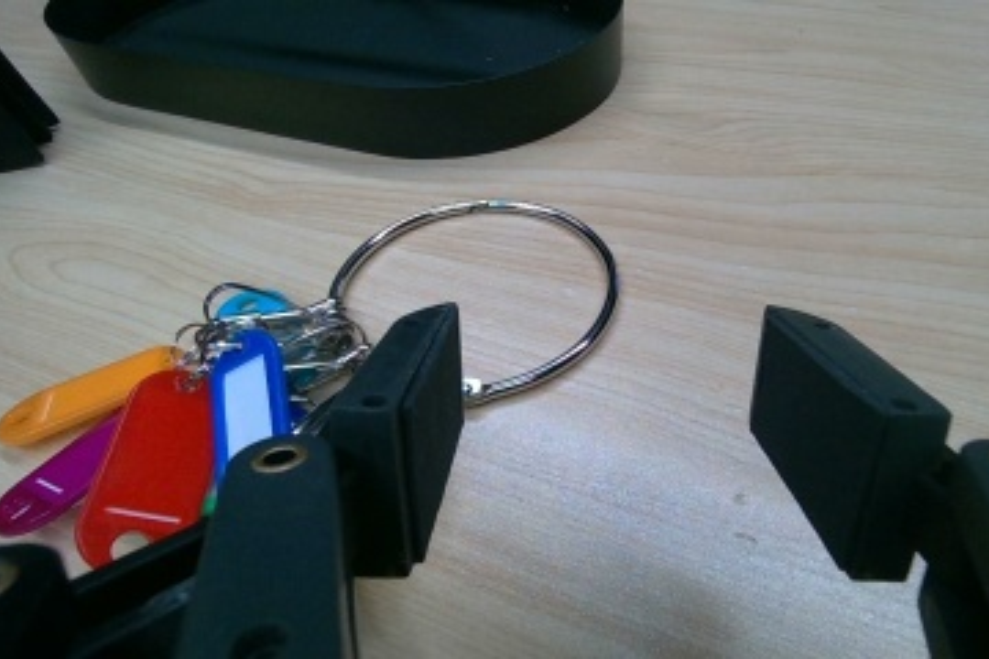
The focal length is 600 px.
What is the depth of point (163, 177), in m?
0.239
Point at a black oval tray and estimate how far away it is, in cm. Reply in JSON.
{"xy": [314, 91], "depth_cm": 22.7}
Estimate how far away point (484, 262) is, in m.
0.195
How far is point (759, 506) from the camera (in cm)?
13.5
